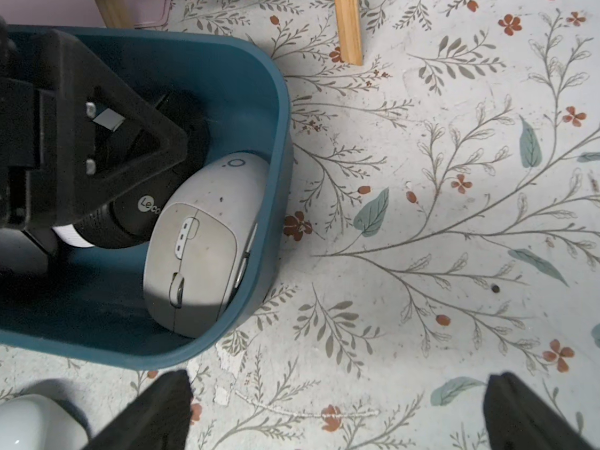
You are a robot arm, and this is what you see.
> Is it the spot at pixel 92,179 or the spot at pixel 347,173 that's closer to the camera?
spot at pixel 92,179
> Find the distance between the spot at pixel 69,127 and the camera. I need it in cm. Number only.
13.8
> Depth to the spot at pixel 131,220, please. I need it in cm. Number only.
22.0
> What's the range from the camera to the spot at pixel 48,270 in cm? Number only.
24.3
